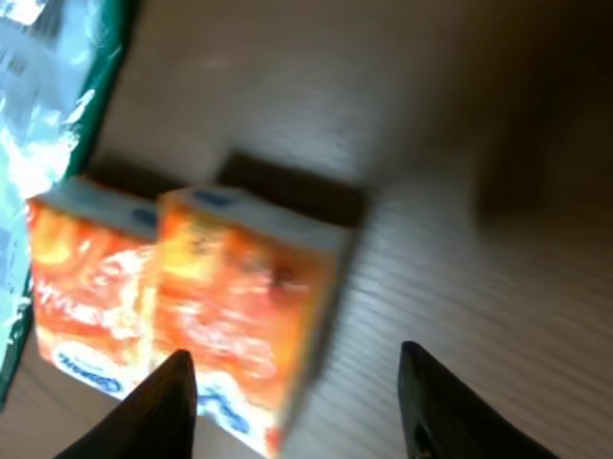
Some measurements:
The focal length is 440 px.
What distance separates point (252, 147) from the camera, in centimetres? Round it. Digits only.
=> 13
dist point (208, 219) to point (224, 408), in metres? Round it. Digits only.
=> 0.06
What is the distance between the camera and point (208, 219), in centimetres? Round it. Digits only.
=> 12
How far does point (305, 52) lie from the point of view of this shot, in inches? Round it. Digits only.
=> 5
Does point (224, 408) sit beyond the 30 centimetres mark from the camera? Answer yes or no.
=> no
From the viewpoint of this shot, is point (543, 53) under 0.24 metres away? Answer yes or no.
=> yes
